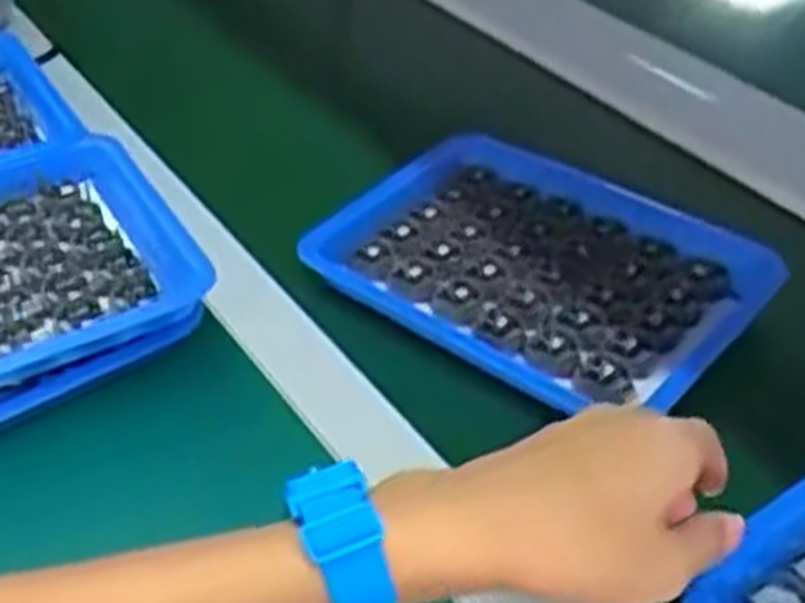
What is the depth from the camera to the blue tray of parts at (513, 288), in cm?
62.0
